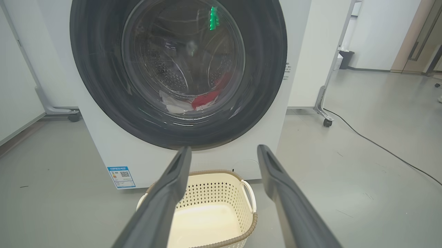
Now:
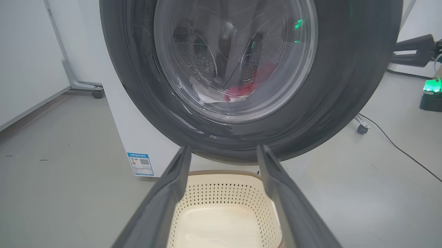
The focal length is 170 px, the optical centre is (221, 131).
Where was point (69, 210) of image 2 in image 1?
[54, 231]
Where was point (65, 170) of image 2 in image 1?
[47, 193]
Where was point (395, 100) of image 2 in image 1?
[356, 93]
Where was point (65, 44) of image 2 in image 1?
[37, 72]
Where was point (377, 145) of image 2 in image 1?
[342, 135]
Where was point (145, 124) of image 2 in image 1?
[123, 138]
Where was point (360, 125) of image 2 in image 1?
[325, 119]
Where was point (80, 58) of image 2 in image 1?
[54, 84]
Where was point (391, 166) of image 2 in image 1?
[356, 151]
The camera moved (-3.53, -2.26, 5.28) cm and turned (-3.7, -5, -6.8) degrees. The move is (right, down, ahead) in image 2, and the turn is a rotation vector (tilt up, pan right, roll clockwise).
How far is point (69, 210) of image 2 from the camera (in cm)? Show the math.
In image 1: (54, 231)
Lens distortion: too large to triangulate
Estimated depth ~ 43.7 cm
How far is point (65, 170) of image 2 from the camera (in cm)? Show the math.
In image 1: (47, 193)
Lens distortion: too large to triangulate
Estimated depth ~ 52.1 cm
